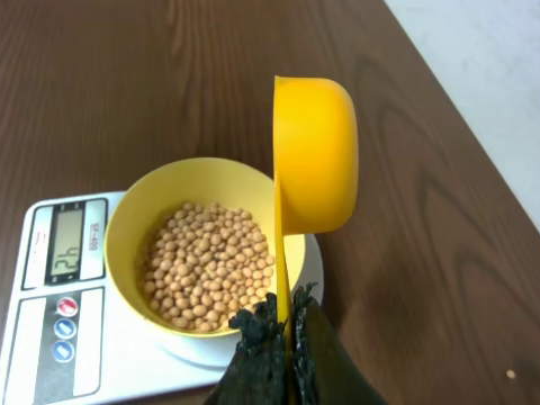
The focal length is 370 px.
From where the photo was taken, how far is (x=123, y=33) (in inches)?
17.16

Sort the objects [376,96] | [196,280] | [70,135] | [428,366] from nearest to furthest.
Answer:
[196,280], [428,366], [70,135], [376,96]

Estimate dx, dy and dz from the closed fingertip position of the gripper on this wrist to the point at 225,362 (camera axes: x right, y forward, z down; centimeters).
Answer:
(-3.0, 13.6, 6.7)

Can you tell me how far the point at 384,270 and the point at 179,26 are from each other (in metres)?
0.38

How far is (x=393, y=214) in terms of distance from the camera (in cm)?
36.1

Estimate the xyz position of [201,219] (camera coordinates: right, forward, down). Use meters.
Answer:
(-0.050, 0.268, 0.013)

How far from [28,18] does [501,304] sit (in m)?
0.58

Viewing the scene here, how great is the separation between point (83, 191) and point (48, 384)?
0.15 metres

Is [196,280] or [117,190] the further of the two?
[117,190]

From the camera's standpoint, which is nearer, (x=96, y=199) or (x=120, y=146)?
(x=96, y=199)

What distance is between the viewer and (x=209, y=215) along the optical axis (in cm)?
26.9

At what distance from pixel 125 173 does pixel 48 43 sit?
20.2cm

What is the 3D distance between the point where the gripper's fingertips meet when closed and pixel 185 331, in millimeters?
147

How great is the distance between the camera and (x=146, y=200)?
24.6 cm

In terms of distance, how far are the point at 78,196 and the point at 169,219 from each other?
0.349ft

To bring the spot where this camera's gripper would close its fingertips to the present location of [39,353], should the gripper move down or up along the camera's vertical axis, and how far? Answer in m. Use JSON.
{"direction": "down", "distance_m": 0.062}

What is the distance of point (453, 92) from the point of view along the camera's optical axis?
474mm

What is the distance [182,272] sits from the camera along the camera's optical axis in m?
0.24

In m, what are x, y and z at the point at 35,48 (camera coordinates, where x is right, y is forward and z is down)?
(-0.255, 0.397, -0.167)

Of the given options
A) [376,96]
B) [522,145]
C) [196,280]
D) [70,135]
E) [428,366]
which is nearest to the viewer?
[196,280]

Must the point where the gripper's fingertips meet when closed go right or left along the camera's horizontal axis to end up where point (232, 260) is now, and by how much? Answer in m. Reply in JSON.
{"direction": "left", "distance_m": 0.027}

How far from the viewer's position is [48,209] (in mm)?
284

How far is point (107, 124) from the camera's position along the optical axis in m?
0.36

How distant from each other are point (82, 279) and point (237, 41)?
1.135 ft

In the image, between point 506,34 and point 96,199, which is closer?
point 96,199

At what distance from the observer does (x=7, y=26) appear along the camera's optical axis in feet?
1.34

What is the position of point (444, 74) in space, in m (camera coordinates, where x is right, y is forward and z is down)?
(0.237, 0.487, -0.173)
